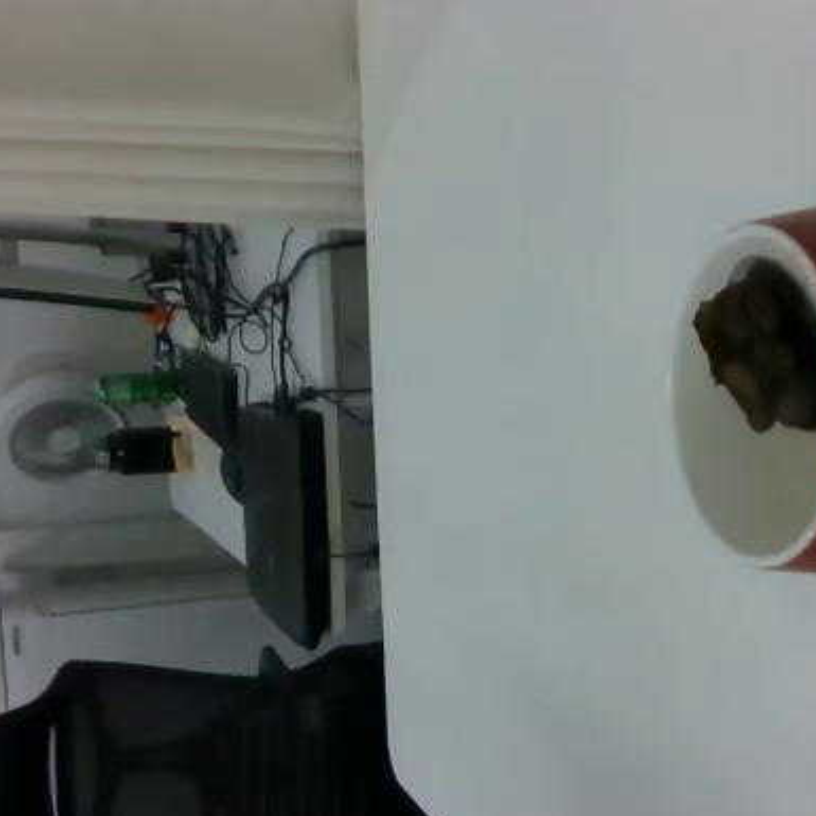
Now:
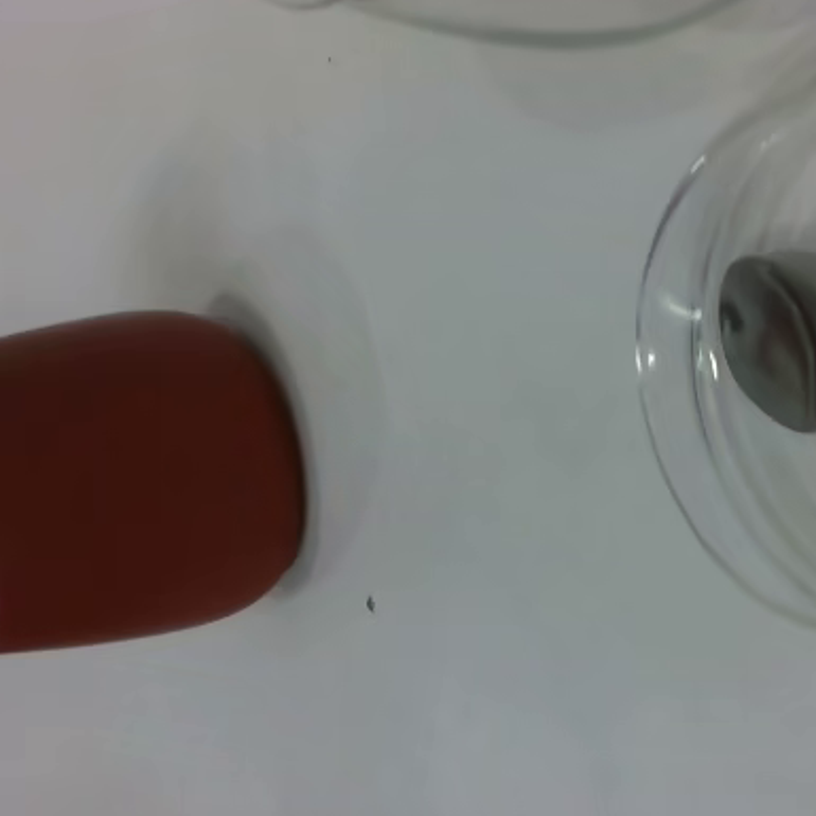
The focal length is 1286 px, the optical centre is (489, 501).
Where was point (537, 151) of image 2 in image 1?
out of view
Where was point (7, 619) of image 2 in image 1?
[807, 556]
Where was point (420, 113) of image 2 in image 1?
out of view
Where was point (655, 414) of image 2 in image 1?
out of view
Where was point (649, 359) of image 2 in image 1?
out of view
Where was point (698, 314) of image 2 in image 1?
out of view
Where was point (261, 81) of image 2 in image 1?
out of view
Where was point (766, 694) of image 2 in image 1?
out of view
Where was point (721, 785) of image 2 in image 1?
out of view
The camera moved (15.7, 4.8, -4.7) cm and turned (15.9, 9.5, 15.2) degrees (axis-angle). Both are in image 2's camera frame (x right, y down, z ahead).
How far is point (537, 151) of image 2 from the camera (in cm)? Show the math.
Match in image 1: out of view, so can't triangulate
Estimated depth ≈ 25.4 cm
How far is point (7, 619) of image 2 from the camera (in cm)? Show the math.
Match in image 1: (807, 556)
Lens distortion: small
With the camera's turn undone = (807, 556) rotated by (-15.9, -9.5, -15.2) degrees = (649, 856)
Shift in x = 649 − 7 = 642 px
Pixels from centre = 649 − 489 = 160 px
Depth = (focal length × move right − pixels from centre × move ahead) ÷ shift = (1286 × 15.7 − 160 × (-4.7)) ÷ 642 = (20190.2 − (-752)) ÷ 642 = 20942.2 ÷ 642 = 32.6 cm
